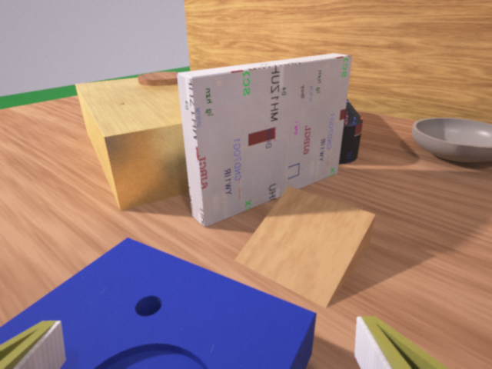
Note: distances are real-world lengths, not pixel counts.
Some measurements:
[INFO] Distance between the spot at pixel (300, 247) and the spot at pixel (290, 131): 93 mm
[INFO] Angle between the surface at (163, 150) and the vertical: 0 deg
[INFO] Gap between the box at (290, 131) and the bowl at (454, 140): 92 mm
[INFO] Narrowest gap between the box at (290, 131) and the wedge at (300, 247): 24 mm
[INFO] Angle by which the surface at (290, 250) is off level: 23 deg
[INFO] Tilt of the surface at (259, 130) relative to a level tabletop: 90 deg
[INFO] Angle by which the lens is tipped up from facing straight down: 62 deg
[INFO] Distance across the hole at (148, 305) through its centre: 11 mm
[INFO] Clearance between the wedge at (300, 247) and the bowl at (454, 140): 157 mm
